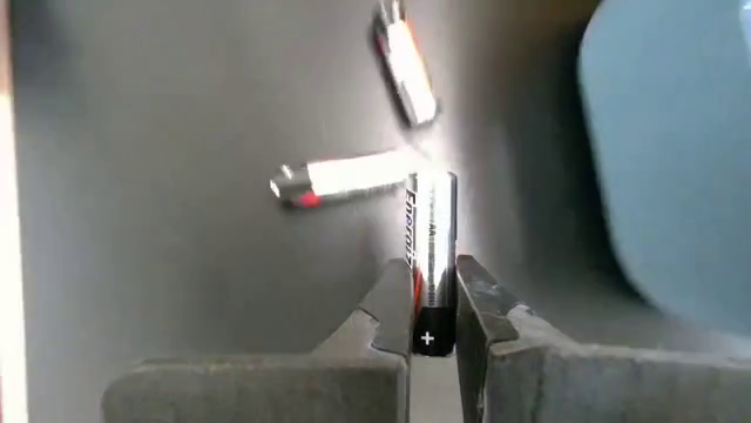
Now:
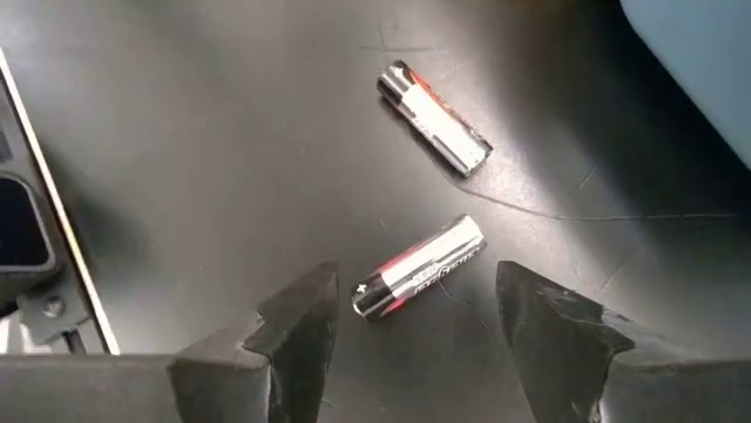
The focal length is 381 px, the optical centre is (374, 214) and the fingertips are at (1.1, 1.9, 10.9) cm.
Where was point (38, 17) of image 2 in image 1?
out of view
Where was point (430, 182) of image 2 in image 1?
[380, 117]
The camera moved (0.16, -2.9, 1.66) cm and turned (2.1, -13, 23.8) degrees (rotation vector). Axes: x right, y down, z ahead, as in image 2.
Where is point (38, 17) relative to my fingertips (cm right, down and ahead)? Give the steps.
In image 1: out of view, so can't triangulate
Estimated depth: about 18.1 cm
Right of the camera: about -16.2 cm
Down from the camera: about -9.5 cm
Offset = (right, down, depth) - fingertips = (-16.2, -9.5, 18.1) - (1.1, 1.9, 10.9) = (-17.3, -11.4, 7.2) cm
Between the fingers? no
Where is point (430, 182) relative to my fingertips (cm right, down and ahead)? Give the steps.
In image 1: (380, 117)
Lens distortion: small
With the camera's turn undone = (380, 117) rotated by (-2.1, 13, -23.8) degrees = (427, 118)
Disparity in y = 118 - 182 = -64 px
Pixels from centre = 118 - 214 = -96 px
Depth = (focal length * move down - pixels from centre * move ahead) / disparity = (381 * (-2.9) - (-96) * 1.66) / (-64) = (-1104.9 - (-159.36)) / (-64) = -945.54 / (-64) = 14.8 cm
Right of the camera = (x - centre x) * depth / focal length = (430 - 374) * 14.8 / 381 = 2.2 cm
Down from the camera = (y - centre y) * depth / focal length = (182 - 214) * 14.8 / 381 = -1.2 cm
Offset = (right, down, depth) - fingertips = (2.2, -1.2, 14.8) - (1.1, 1.9, 10.9) = (1.1, -3.1, 3.9) cm
Between the fingers? no
